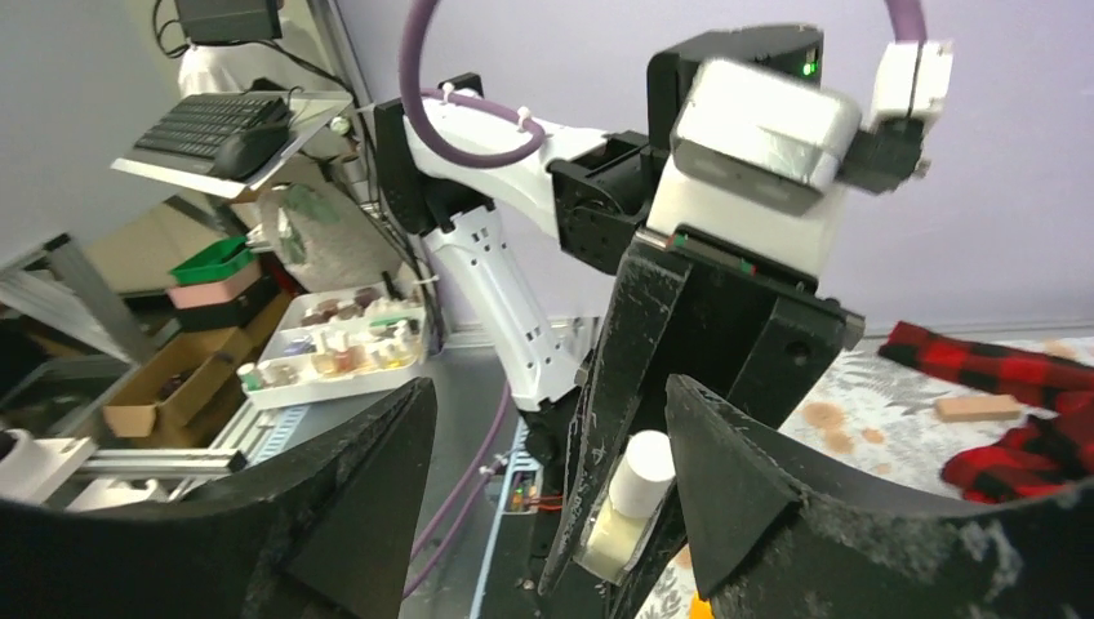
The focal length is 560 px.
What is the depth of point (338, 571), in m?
0.084
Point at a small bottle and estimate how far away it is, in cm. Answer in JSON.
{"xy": [324, 364], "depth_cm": 86.0}
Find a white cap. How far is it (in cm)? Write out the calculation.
Pixel: (644, 476)
Opposite edges: (618, 462), (669, 487)
Size in the image = √((669 − 618)² + (487 − 462)²) = 57 px
Physical size ≈ 1.6 cm
Depth = focal length × physical size ÷ size in the image = 560 × 1.6 ÷ 57 = 15.7 cm
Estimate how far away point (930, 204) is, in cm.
70.2
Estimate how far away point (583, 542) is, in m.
0.188
